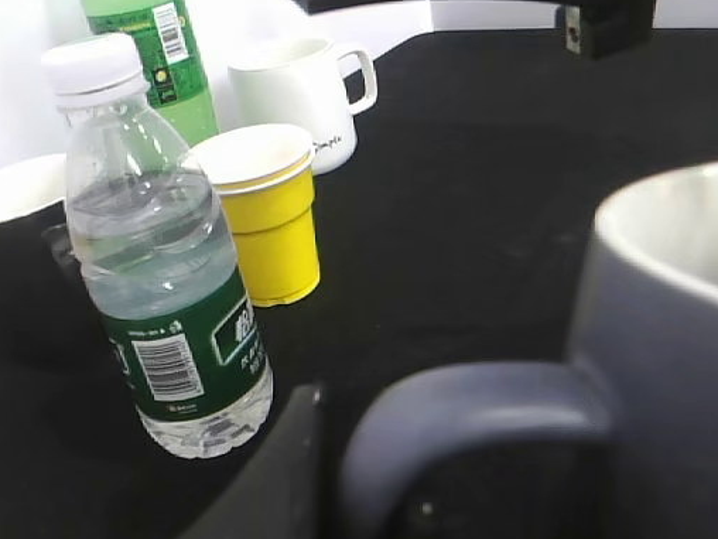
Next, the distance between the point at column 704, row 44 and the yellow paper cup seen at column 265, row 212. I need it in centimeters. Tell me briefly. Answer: Roughly 48.6 centimetres.
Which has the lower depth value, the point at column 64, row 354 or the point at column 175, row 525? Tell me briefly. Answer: The point at column 175, row 525, by the look of it.
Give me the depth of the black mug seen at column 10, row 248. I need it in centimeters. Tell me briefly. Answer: Looks like 33.7 centimetres.
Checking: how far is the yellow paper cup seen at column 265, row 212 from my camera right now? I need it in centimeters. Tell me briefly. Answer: It's roughly 35.6 centimetres from the lens.
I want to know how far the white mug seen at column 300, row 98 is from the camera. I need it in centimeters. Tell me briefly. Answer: Looks like 51.7 centimetres.
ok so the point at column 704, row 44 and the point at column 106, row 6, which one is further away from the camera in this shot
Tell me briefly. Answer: The point at column 704, row 44.
